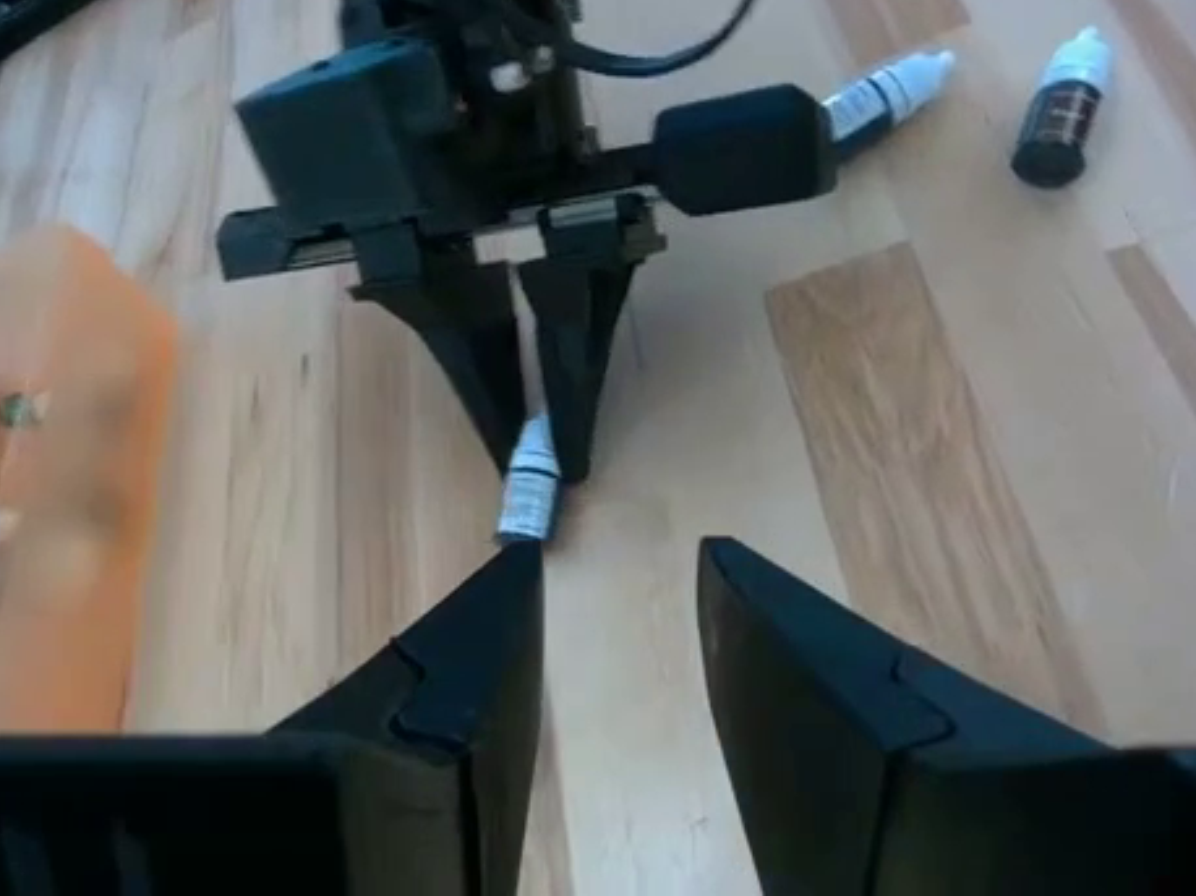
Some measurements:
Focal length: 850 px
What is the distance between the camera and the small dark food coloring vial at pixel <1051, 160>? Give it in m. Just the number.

0.234

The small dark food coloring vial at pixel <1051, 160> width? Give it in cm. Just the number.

1.6

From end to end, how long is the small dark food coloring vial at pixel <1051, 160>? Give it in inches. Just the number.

2.0

